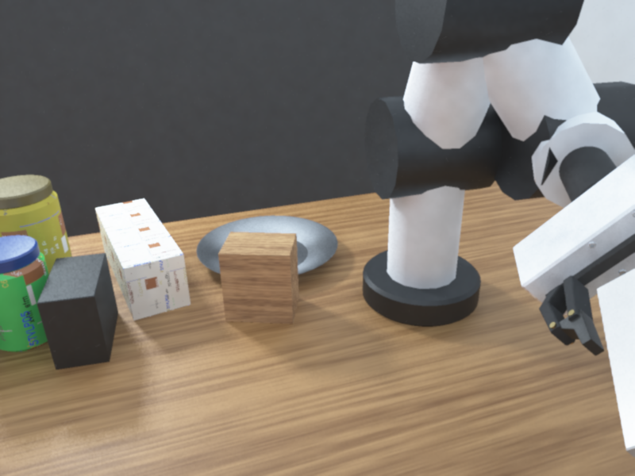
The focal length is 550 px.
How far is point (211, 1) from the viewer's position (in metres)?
1.113

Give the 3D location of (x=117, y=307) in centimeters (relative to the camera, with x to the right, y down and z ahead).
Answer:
(-24.1, 8.4, 65.8)

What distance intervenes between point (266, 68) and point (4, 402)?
0.881 m

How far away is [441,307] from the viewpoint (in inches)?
24.10

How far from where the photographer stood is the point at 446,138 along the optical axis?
1.766 ft

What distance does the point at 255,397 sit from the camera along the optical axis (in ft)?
1.730

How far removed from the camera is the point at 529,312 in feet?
2.133

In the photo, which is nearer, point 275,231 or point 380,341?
point 380,341

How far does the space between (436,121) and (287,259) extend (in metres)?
0.212

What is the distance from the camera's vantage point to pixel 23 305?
1.880ft

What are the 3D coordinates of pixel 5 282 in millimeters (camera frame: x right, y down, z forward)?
(-318, 46, 555)

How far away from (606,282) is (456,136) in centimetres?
20.9

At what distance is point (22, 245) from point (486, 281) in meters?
0.554

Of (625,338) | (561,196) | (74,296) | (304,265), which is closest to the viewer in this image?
(625,338)

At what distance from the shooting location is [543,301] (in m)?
0.410

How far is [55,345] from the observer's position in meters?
0.557

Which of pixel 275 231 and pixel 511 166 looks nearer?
pixel 511 166
